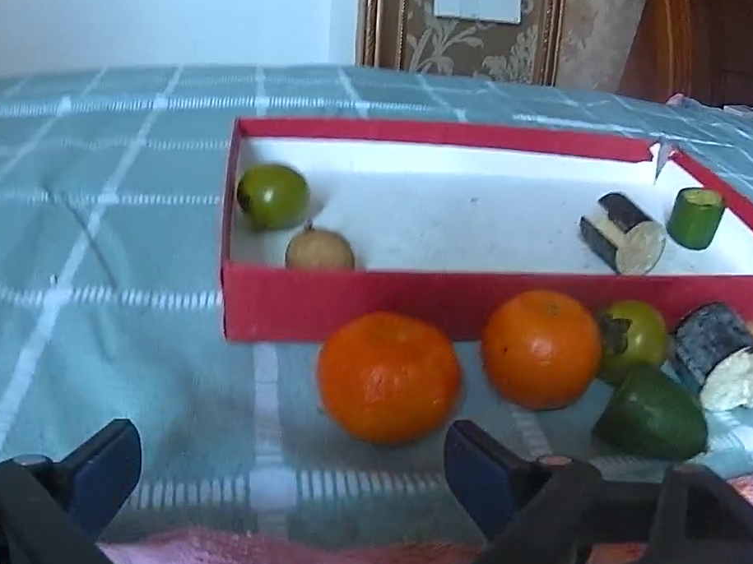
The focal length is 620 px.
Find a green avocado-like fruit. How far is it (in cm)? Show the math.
Position in the image: (271, 191)
Edge pixels: (272, 164), (272, 229)
Size in pixels = 229 - 164 = 65 px
True size ≈ 3.2 cm
Depth = focal length × true size / size in pixels = 620 × 3.2 / 65 = 30.5 cm
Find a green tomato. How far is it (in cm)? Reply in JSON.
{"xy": [632, 329], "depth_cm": 20.0}
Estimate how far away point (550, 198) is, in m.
0.363
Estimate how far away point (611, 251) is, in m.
0.282
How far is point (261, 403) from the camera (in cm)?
20.3
